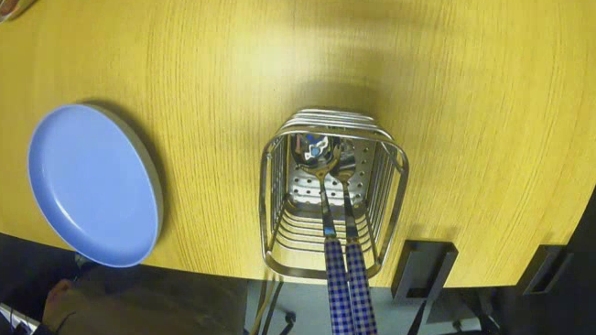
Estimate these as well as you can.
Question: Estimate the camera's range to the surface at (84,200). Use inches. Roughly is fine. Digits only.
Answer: 12

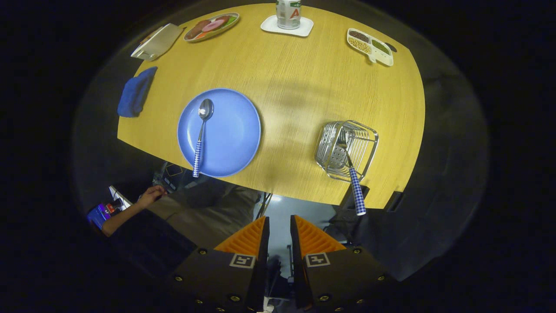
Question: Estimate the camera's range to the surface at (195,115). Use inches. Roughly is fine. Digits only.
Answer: 11

